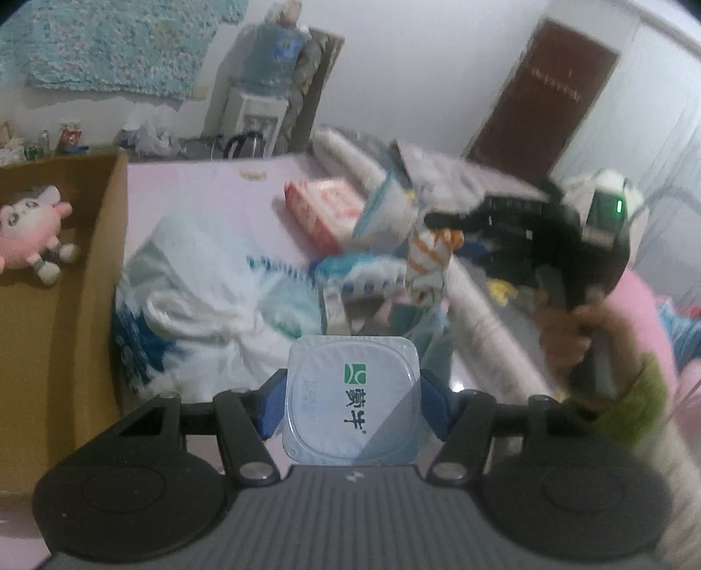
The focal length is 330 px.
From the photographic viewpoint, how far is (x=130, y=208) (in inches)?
15.60

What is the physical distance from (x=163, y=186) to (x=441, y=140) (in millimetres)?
2485

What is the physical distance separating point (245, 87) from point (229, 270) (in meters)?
1.56

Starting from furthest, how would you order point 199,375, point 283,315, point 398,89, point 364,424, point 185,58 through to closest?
point 398,89 → point 185,58 → point 283,315 → point 199,375 → point 364,424

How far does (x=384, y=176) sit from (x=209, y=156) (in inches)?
50.78

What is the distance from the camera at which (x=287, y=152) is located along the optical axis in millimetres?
1718

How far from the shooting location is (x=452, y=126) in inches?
92.03

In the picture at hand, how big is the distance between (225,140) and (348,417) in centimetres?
176.0

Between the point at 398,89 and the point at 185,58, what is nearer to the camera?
the point at 185,58

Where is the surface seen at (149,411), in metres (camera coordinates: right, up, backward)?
(-0.062, -0.032, -0.080)

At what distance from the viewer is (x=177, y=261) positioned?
0.23m

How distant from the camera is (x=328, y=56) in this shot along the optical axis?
137.0cm

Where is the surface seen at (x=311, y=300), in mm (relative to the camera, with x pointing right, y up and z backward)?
(-43, 3, -314)

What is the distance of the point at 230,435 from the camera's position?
74mm

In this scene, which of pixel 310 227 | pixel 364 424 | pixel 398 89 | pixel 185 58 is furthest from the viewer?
pixel 398 89

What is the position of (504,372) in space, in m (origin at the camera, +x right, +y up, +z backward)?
(0.197, -0.091, -0.395)

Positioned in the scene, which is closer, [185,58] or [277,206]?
[277,206]

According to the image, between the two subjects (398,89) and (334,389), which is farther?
(398,89)

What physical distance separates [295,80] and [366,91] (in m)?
0.54

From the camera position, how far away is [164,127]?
133.7 centimetres

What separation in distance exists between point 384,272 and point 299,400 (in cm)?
28.3

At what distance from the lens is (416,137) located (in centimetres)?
224.6

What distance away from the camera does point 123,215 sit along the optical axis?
307 millimetres
